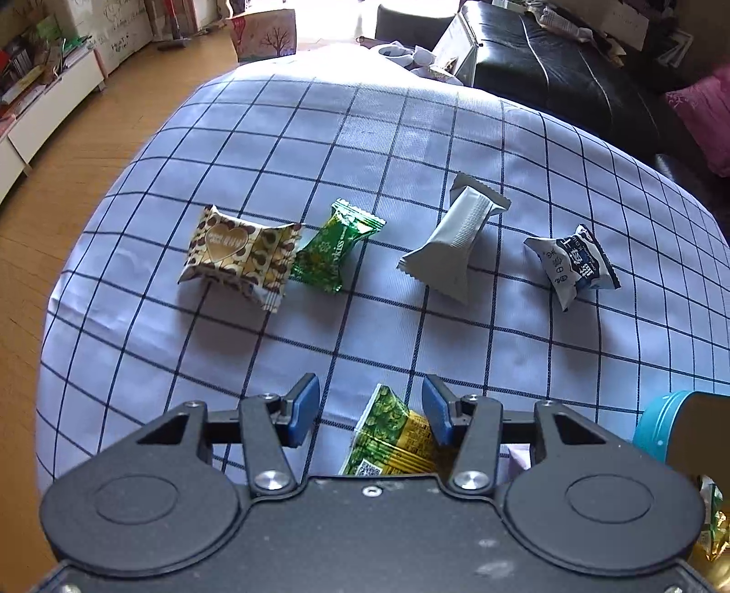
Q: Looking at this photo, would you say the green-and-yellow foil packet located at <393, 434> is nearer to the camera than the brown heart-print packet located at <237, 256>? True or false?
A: true
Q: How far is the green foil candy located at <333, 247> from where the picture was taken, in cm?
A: approx. 17.4 centimeters
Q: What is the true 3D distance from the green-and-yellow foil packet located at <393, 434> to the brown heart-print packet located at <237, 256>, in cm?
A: approx. 11.4 centimeters
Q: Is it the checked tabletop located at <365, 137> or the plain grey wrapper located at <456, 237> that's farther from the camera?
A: the checked tabletop
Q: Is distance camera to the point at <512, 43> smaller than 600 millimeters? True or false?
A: false
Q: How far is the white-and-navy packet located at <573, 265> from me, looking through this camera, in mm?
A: approx. 176 millimeters
